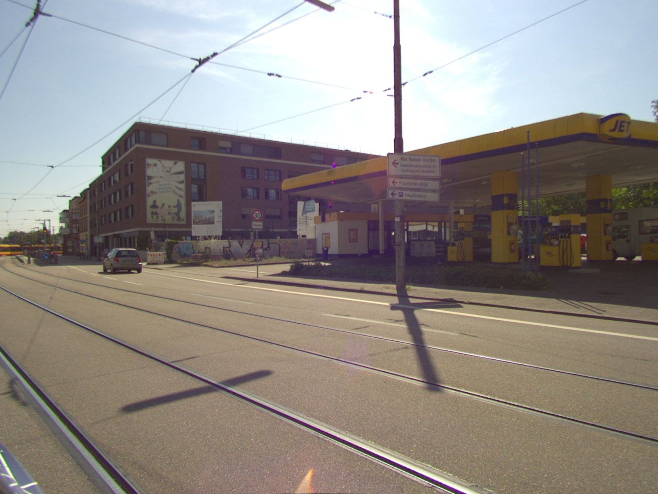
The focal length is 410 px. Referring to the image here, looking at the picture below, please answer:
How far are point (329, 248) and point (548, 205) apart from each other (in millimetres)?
28594

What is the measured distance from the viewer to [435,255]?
34.6 metres

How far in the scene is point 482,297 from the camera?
11.7 m

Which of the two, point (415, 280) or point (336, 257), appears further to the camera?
point (336, 257)

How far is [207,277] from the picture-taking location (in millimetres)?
23353

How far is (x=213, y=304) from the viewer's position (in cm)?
1081

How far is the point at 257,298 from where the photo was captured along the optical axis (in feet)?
39.5

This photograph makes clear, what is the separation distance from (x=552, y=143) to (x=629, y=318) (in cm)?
798

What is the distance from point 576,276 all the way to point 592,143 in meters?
4.74

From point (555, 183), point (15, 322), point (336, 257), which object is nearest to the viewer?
point (15, 322)

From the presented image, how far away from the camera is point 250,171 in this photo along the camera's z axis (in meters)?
61.2

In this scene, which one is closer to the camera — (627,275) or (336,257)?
(627,275)

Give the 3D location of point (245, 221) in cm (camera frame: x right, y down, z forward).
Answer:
(-1246, -362, 6053)

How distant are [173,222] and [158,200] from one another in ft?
10.8

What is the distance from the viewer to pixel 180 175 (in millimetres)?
55570

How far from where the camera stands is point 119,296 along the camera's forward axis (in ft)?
42.9

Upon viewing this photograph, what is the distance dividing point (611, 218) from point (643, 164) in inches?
151

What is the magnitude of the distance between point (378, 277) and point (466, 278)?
406 cm

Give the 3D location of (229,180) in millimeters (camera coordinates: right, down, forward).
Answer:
(-14506, -9397, 59247)

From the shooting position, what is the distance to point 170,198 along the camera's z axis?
54.7m

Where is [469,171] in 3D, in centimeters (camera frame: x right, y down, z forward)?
(690, -361, 2035)

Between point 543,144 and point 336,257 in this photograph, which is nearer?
point 543,144

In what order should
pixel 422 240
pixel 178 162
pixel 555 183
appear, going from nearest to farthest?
pixel 555 183
pixel 422 240
pixel 178 162
